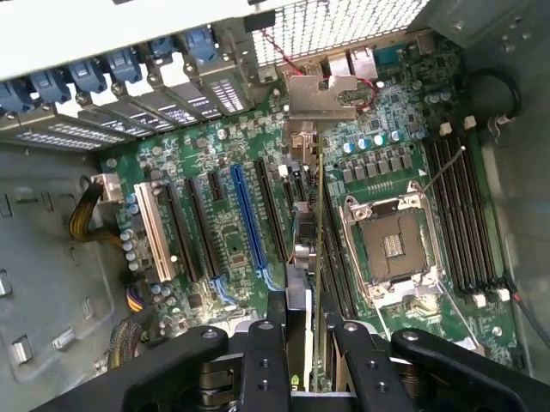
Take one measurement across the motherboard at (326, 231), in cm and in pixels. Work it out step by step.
Real span ≈ 32.0 cm
Endpoints: (132, 272), (490, 197)
Apparent span = √((490 - 132)² + (272 - 197)²) = 366 px
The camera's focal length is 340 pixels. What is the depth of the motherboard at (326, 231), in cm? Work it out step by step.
Distance from the camera = focal length × real span / apparent span = 340 × 32.0 / 366 = 29.7 cm
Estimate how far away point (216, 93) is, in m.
0.218
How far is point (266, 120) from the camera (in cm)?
28.8
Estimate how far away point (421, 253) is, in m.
0.291
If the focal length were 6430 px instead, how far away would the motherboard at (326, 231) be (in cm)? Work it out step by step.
Distance from the camera = focal length × real span / apparent span = 6430 × 32.0 / 366 = 562.2 cm
